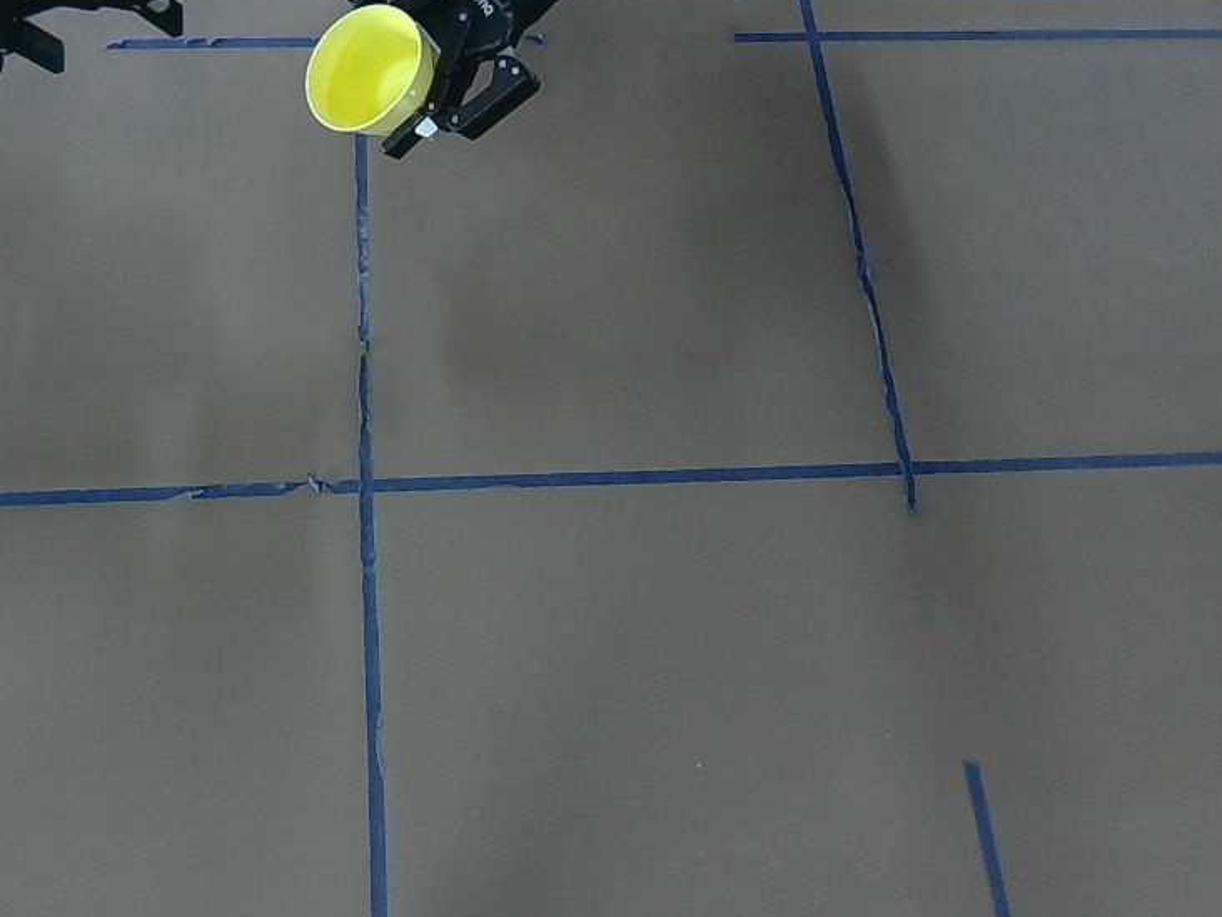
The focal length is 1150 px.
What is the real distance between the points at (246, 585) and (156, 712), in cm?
10.1
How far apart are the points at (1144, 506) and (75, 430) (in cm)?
78.9
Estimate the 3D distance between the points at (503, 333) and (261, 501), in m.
0.224
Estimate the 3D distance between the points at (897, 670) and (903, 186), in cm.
40.1
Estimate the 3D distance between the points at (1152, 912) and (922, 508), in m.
0.286
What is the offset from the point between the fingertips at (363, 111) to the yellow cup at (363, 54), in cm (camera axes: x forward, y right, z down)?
0.9, -0.1, -3.9
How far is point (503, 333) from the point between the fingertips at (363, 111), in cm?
22.1
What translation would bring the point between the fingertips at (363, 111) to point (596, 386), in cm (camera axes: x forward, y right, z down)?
12.2, 16.9, 18.4
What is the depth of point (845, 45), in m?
1.016
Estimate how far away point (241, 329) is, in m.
0.879
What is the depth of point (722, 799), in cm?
75.5
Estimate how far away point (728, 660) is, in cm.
79.5
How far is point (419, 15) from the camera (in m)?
0.731
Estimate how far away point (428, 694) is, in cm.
77.7
